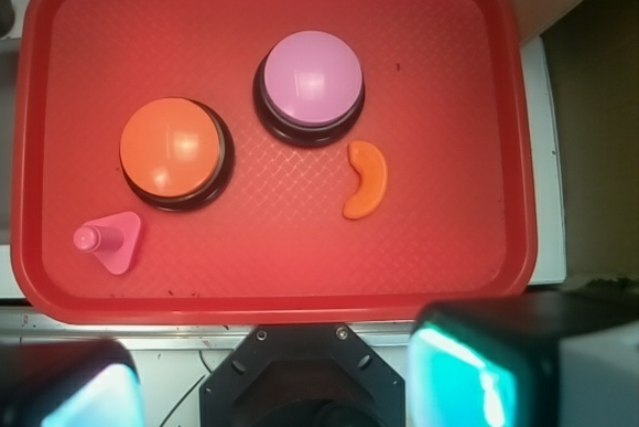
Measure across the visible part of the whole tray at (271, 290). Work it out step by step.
Physical size ~ 41.6 cm
Edge pixels: (15, 142), (529, 142)
Apparent size = 529 - 15 = 514 px
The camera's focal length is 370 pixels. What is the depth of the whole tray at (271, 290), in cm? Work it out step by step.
Depth = focal length * physical size / apparent size = 370 * 41.6 / 514 = 29.9 cm
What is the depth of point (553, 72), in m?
0.31
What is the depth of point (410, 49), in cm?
30.2
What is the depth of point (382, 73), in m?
0.30
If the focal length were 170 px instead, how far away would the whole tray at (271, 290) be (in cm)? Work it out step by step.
Depth = focal length * physical size / apparent size = 170 * 41.6 / 514 = 13.8 cm
